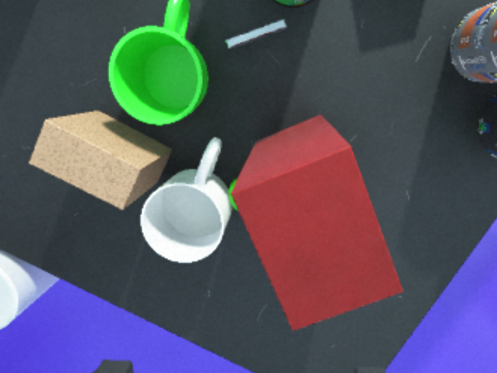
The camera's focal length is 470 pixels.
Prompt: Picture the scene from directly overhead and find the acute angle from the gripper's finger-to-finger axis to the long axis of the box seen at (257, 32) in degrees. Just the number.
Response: 20

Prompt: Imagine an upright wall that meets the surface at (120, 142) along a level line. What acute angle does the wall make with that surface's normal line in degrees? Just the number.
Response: 90

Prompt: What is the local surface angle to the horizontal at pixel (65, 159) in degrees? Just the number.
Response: 0

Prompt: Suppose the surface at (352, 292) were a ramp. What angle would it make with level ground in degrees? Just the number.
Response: 0

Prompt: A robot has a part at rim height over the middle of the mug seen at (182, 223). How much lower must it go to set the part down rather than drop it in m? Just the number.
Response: 0.07

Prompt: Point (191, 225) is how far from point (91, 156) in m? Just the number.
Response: 0.15

